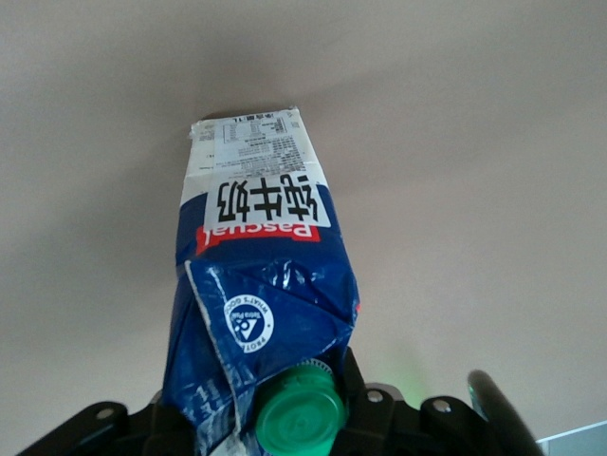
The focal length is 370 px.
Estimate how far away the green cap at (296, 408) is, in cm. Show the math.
Actual size ≈ 2.9 cm
Opposite edges: (254, 408), (346, 408)
Apparent size = 346 − 254 = 92 px
Distance from the camera = focal length × actual size / apparent size = 370 × 2.9 / 92 = 11.7 cm
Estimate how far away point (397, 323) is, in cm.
40.5
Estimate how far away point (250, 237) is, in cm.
12.4
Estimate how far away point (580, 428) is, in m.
0.62
